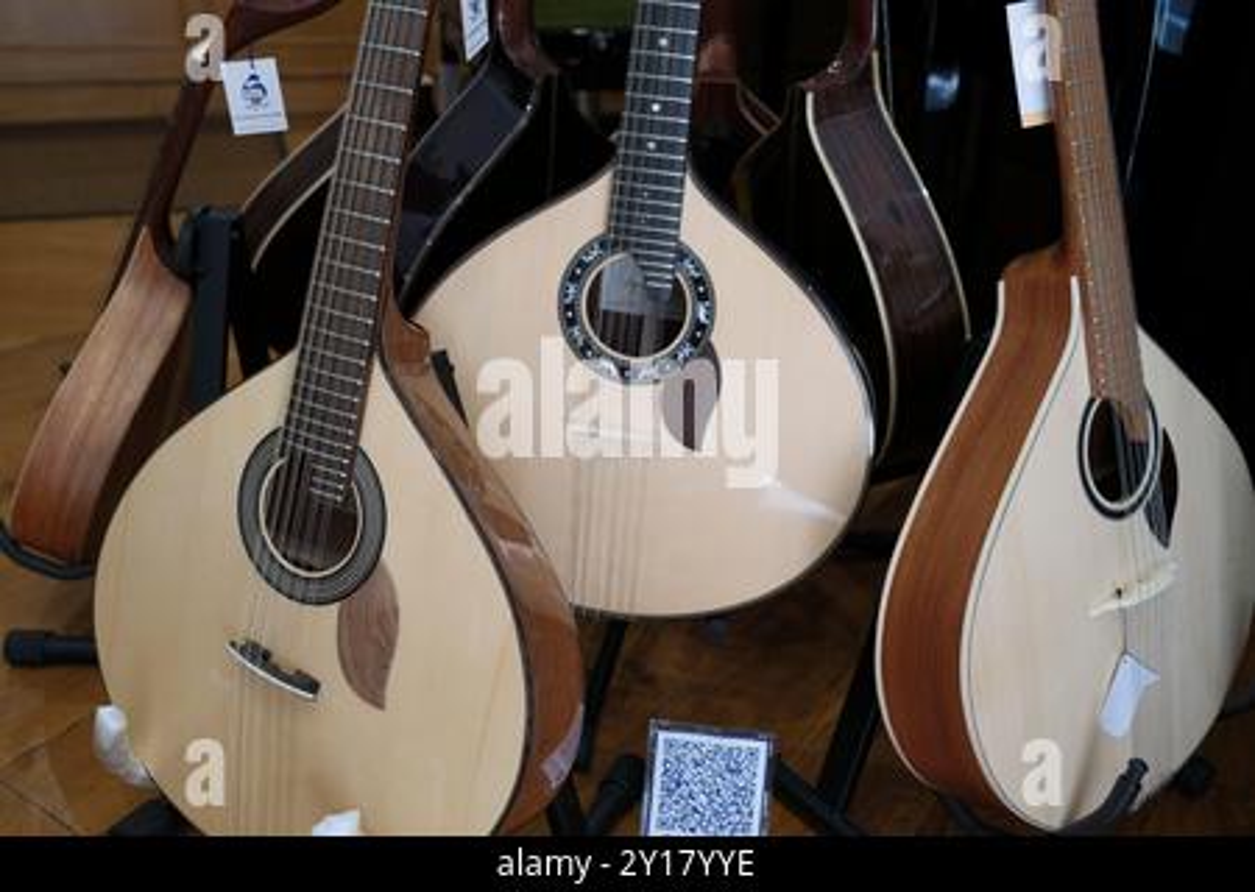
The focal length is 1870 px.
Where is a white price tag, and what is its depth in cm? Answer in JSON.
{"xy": [255, 96], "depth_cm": 176.6}
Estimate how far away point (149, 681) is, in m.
1.571
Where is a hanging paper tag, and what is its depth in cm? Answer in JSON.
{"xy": [1125, 695], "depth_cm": 155.9}
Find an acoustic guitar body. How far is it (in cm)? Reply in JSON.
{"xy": [363, 650], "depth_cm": 147.0}
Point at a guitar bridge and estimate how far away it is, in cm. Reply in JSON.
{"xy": [274, 670], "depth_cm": 150.0}
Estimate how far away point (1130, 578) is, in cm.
156.1
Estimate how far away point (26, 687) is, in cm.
191.9
